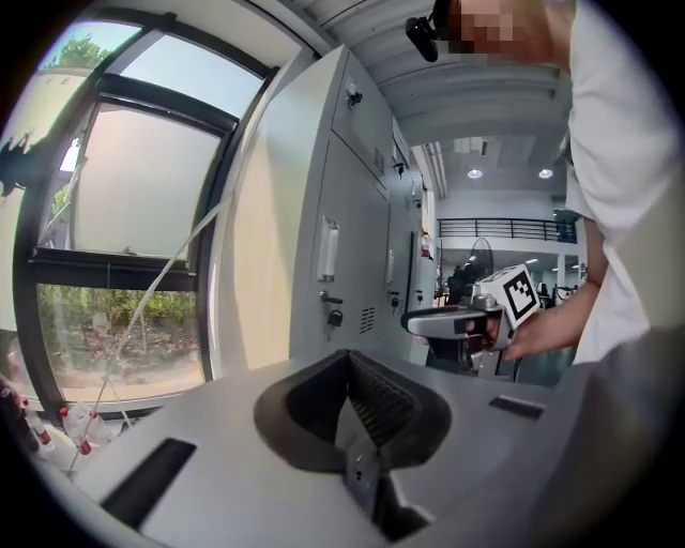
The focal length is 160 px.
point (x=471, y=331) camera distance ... 0.184 m
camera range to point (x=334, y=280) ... 0.283 m
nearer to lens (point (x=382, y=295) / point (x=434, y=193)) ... Point (x=382, y=295)
